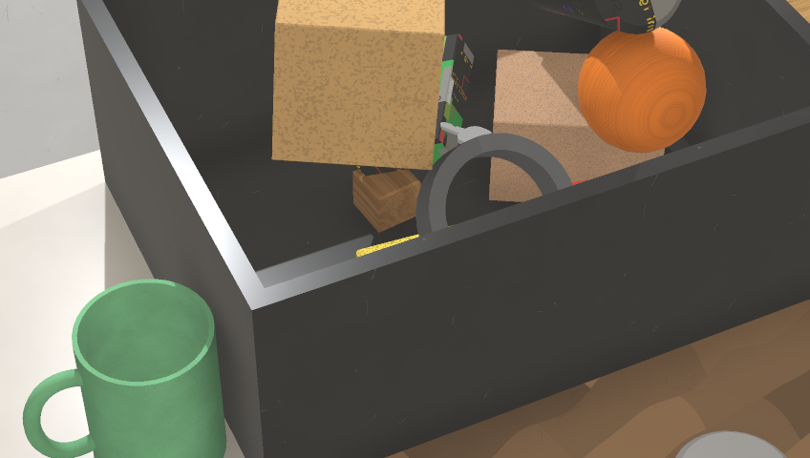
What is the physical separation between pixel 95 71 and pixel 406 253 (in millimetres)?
291

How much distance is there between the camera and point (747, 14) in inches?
44.45

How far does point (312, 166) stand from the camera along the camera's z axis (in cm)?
123.7

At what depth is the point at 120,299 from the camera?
1023mm

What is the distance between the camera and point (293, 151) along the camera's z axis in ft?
3.46

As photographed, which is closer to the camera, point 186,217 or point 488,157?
point 186,217

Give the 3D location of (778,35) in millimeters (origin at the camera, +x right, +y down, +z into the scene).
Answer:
(234, -121, 1102)

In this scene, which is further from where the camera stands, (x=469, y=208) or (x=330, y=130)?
(x=469, y=208)

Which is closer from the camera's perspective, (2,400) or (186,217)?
(186,217)

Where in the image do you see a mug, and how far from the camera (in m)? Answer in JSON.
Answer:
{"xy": [140, 350], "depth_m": 1.060}

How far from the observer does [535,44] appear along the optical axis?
1310 millimetres

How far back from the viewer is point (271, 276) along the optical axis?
3.817ft

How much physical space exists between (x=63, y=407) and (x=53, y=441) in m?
0.07

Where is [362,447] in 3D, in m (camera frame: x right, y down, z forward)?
(-0.025, 0.129, 1.045)

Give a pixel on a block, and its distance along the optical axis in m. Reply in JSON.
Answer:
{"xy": [386, 197], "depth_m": 1.171}

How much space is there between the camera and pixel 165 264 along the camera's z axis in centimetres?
111.0

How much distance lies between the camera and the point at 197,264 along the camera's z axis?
3.333ft

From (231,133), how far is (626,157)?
0.28 meters

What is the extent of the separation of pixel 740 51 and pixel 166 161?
1.283 feet
